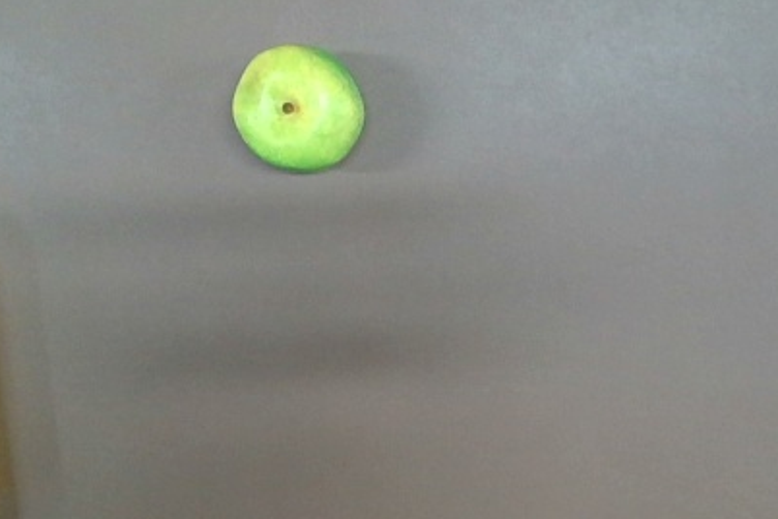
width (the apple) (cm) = 8
